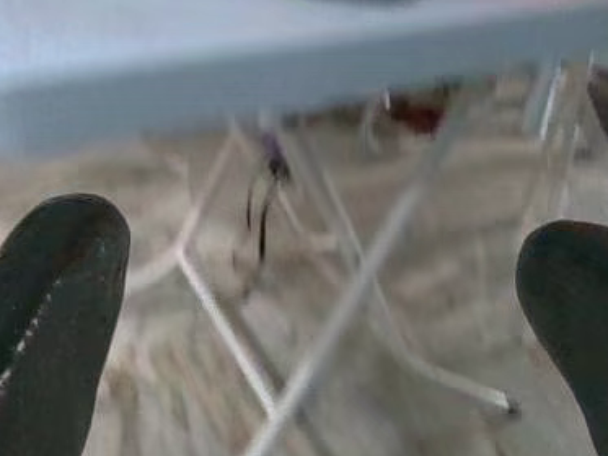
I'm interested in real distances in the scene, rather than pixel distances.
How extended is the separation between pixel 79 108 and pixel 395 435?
0.838m

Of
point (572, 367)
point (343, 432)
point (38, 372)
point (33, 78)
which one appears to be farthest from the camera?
point (343, 432)

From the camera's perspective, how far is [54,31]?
1.154ft

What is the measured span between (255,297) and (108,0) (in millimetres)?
899

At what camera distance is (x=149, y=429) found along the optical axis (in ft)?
3.292

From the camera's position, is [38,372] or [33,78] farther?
[33,78]

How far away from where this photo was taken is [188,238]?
1.166 meters

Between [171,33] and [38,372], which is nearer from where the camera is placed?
[38,372]

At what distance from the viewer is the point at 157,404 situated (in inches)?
40.93

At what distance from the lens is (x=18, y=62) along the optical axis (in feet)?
1.078

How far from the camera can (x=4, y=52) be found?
33.4 centimetres

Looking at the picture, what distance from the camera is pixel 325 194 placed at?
808mm

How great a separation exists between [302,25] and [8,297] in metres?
0.354

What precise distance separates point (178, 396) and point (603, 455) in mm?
1029

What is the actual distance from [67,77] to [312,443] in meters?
0.800

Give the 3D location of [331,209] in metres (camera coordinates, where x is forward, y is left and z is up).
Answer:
(0.820, -0.034, 0.023)

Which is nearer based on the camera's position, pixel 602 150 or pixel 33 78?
pixel 33 78

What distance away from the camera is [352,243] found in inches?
33.65

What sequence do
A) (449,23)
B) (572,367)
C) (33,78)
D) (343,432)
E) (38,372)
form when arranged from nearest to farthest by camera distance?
(38,372) < (572,367) < (33,78) < (449,23) < (343,432)

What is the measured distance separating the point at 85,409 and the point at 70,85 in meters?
0.289

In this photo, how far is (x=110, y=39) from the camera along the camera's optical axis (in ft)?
1.145

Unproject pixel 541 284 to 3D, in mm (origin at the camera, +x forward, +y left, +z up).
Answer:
(101, -36, -9)

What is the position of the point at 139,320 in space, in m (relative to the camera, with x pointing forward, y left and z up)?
(1.179, 0.295, -0.165)
